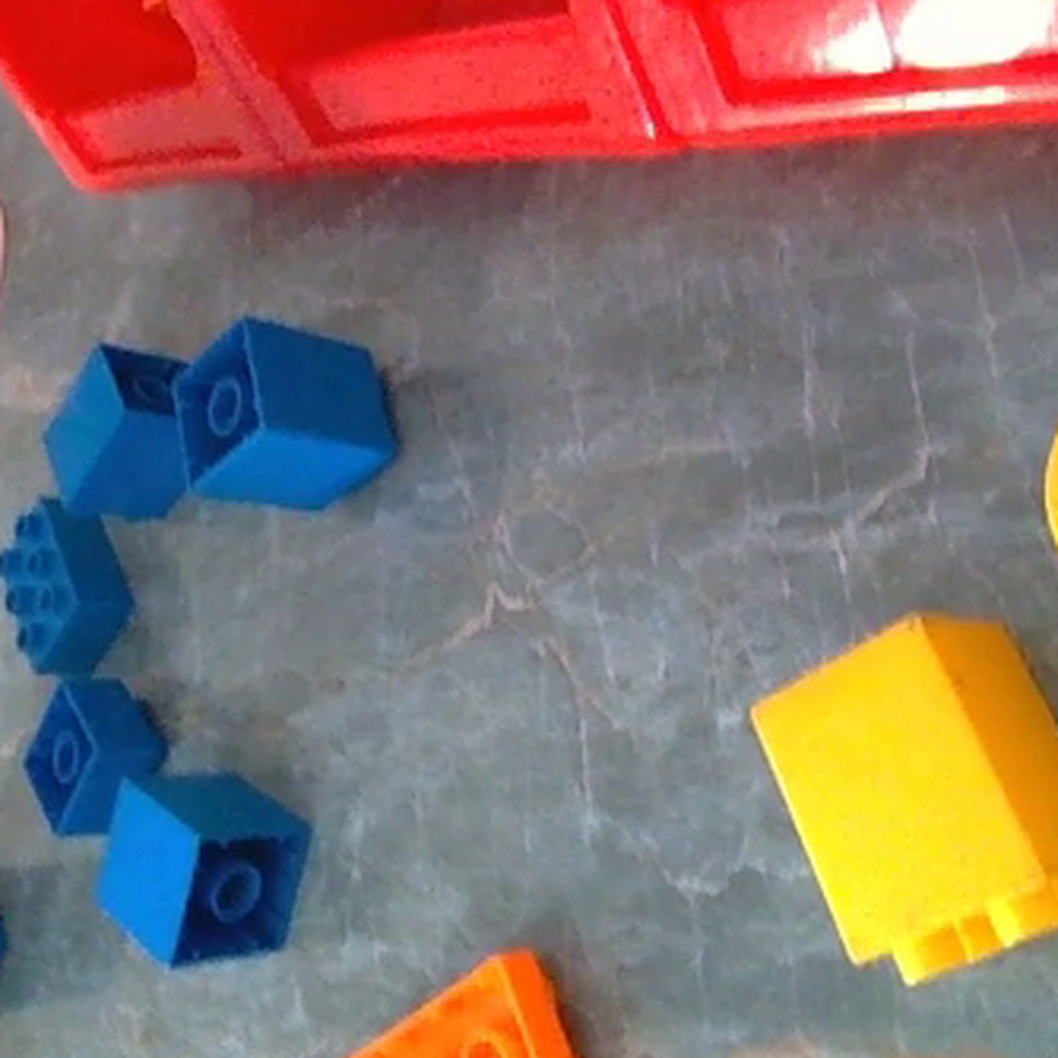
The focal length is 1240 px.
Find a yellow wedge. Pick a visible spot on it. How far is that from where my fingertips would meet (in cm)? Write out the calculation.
Where the fingertips would meet: at (565, 844), depth ≈ 9.3 cm
Yellow wedge: at (929, 787), depth ≈ 16.9 cm
Forward = object depth - fingertip depth = 16.9 - 9.3 = 7.6 cm
Right of the fingertips ≈ 5.0 cm
Down from the fingertips ≈ 2.1 cm
Straight-line distance = √(forward² + right² + down²) = √(7.6² + 5.0² + 2.1²) = 9.3 cm
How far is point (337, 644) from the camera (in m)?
0.31
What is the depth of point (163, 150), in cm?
34.9
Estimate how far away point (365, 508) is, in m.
0.31
